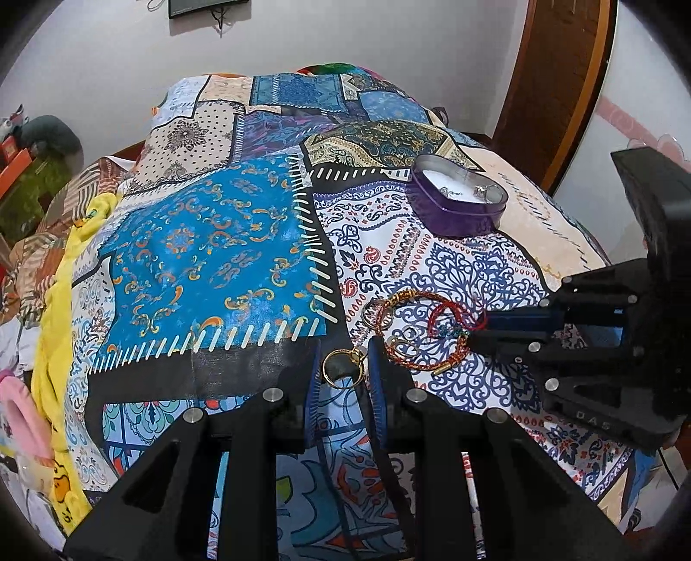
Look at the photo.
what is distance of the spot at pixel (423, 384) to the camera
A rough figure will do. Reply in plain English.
The camera is separated from the spot at pixel (423, 384) by 0.14 metres.
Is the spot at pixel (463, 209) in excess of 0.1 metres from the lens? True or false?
true
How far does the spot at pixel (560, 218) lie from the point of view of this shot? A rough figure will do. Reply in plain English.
Seen from the camera, the spot at pixel (560, 218) lies at a depth of 0.27 metres.
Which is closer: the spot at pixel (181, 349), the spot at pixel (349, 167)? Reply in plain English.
Comparing the spot at pixel (181, 349) and the spot at pixel (349, 167), the smaller distance from the camera belongs to the spot at pixel (181, 349).
